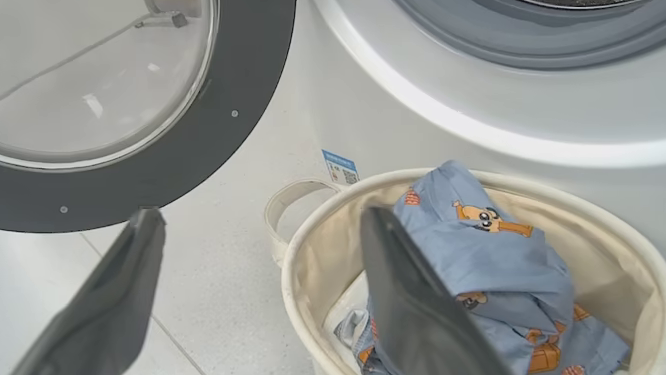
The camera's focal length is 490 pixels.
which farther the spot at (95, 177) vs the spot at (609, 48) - the spot at (95, 177)
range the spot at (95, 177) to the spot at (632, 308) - 0.503 metres
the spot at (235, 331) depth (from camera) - 0.720 metres
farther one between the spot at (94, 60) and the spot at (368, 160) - the spot at (368, 160)
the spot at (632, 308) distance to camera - 0.438 metres
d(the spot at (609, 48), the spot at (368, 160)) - 0.342 metres
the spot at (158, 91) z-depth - 0.477 metres
